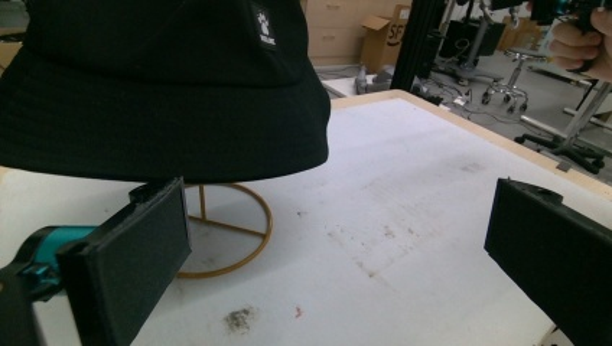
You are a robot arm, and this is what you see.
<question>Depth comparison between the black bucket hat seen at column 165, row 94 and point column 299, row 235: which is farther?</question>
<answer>point column 299, row 235</answer>
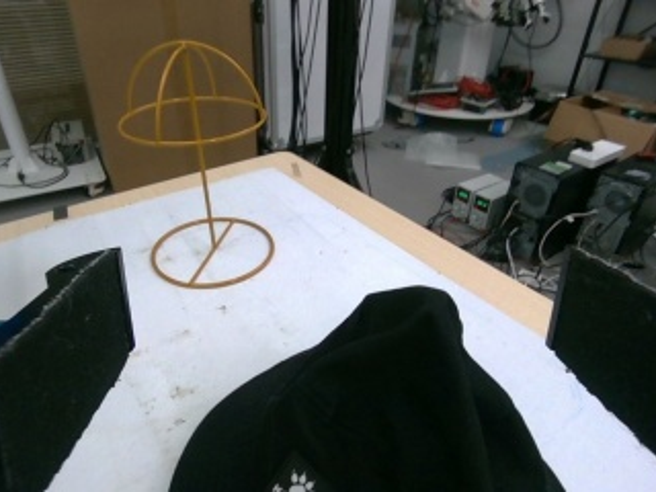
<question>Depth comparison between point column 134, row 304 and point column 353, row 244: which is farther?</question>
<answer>point column 353, row 244</answer>
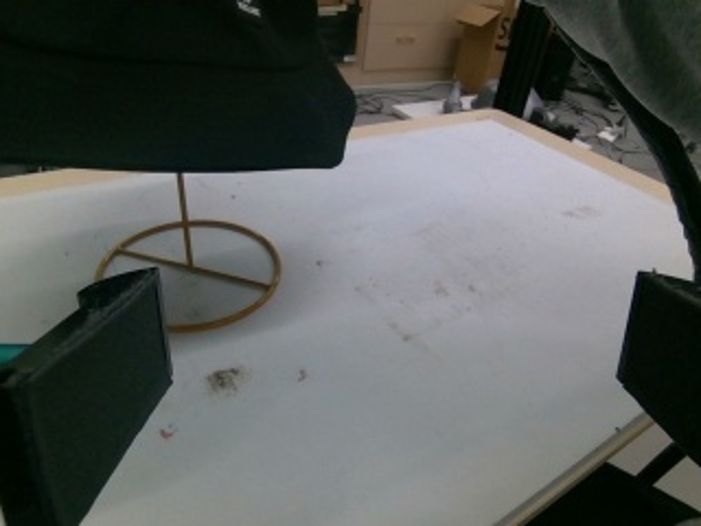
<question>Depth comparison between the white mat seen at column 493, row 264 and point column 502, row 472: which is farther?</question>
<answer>white mat seen at column 493, row 264</answer>
